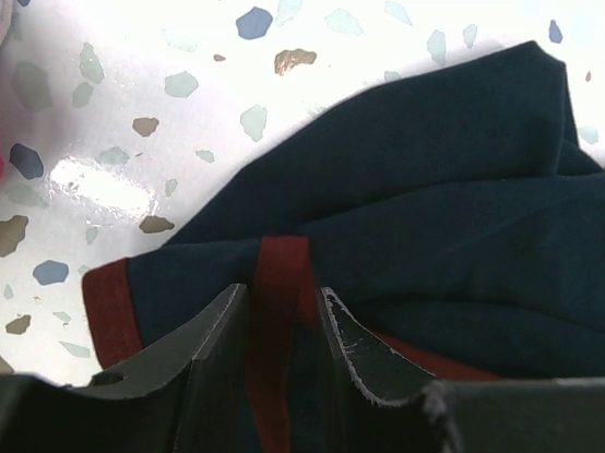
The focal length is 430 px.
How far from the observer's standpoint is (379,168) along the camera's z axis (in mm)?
177

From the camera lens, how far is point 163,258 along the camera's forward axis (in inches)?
6.40

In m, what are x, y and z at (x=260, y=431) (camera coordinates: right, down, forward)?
(-0.017, 0.084, 0.172)

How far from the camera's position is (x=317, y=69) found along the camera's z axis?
0.189 metres

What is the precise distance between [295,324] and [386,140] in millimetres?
84

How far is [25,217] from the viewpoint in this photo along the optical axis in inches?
7.44

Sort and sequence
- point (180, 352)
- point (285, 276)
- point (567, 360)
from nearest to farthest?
point (180, 352)
point (285, 276)
point (567, 360)

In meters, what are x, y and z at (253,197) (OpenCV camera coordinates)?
(-0.021, -0.013, 0.184)

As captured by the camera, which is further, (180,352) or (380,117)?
(380,117)

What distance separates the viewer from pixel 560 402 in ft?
0.108

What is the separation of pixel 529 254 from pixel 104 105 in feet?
0.638

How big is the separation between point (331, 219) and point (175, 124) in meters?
0.081

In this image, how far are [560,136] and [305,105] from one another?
10.8 cm

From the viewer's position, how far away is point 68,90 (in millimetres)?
178

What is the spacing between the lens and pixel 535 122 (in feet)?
0.558

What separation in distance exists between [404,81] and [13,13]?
0.528 ft

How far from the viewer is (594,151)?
0.217m

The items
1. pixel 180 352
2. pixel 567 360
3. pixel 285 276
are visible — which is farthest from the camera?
pixel 567 360

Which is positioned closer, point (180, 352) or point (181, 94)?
point (180, 352)

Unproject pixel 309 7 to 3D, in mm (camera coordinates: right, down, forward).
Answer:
(3, -94, 182)

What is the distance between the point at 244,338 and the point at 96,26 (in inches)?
5.50

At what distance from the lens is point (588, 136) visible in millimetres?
215

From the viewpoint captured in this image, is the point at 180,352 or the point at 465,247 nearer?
the point at 180,352
